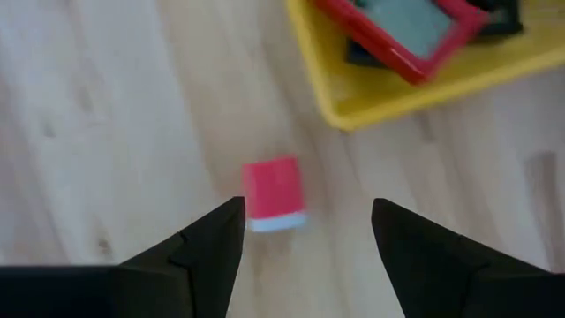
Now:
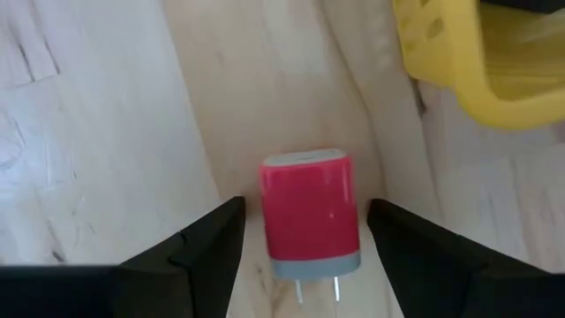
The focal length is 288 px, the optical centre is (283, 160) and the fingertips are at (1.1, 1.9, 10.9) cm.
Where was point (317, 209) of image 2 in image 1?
[279, 189]
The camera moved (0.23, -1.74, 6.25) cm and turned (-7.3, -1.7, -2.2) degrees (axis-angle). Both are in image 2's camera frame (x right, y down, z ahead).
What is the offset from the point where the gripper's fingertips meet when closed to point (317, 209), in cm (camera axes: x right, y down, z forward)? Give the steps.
Same point in image 1: (279, 189)
Lens distortion: small
Corrected for the turn = (279, 189) rotated by (7.3, 1.7, 2.2) degrees = (287, 152)
Parallax in y = 152 - 209 = -57 px
Pixels from centre = 152 - 160 = -8 px
Depth = (focal length * move down - pixels from centre * move ahead) / parallax = (288 * (-1.74) - (-8) * 6.25) / (-57) = (-501.12 - (-50)) / (-57) = -451.12 / (-57) = 7.9 cm
Right of the camera = (x - centre x) * depth / focal length = (317 - 283) * 7.9 / 288 = 0.9 cm
Down from the camera = (y - centre y) * depth / focal length = (209 - 160) * 7.9 / 288 = 1.3 cm
From the fingertips = (right, down, depth) - fingertips = (0.9, 1.3, 7.9) - (1.1, 1.9, 10.9) = (-0.2, -0.6, -3.0) cm
If I closed now, would that point be between the fingertips? maybe
